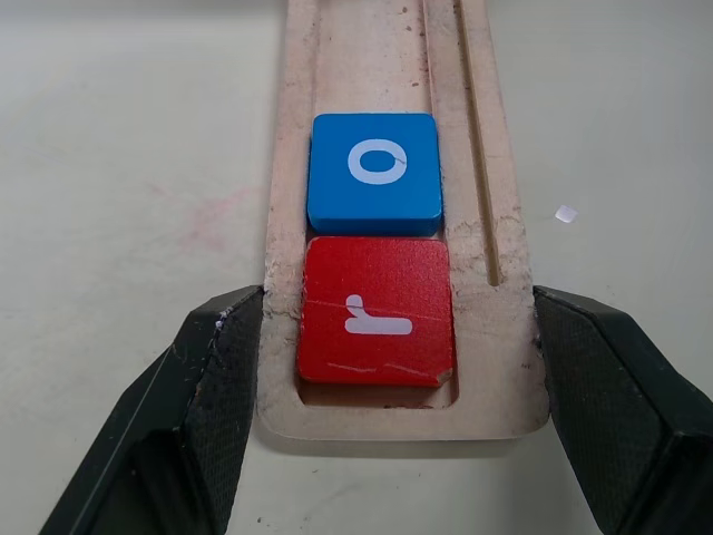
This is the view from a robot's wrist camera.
1. How much distance separates the camera from the point at <426, 188>? Answer in centimetres. Number only.
10.3
2. I'd like the distance from the camera to the point at <489, 157>. Answer in centimetres. Number only.
11.2
3. What is the true 3D distance from the point at <562, 482> to the point at <78, 298>? Answer in centimetres. Number only.
11.4
